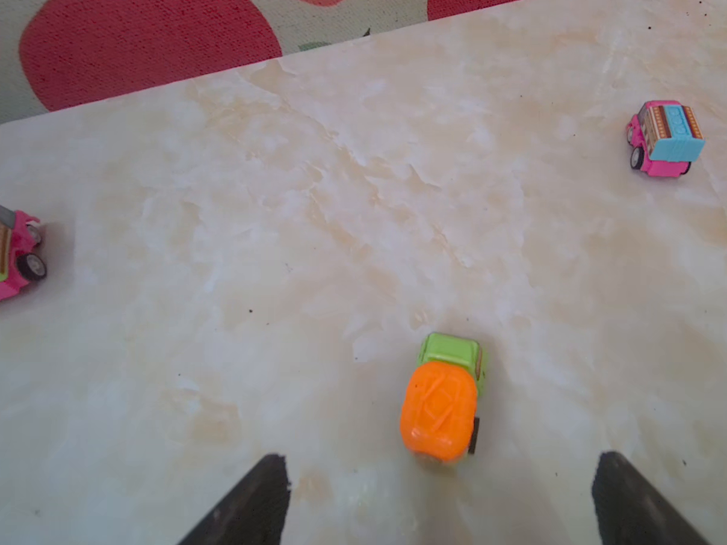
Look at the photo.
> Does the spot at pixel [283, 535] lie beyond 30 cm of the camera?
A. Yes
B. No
B
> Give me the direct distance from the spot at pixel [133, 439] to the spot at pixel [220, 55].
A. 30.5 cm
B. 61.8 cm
A
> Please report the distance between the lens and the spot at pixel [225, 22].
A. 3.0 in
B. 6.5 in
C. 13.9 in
C
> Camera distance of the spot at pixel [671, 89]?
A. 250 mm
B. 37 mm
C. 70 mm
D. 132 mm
A
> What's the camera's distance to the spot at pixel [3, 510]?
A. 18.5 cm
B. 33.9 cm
A
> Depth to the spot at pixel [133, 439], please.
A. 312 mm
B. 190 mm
B
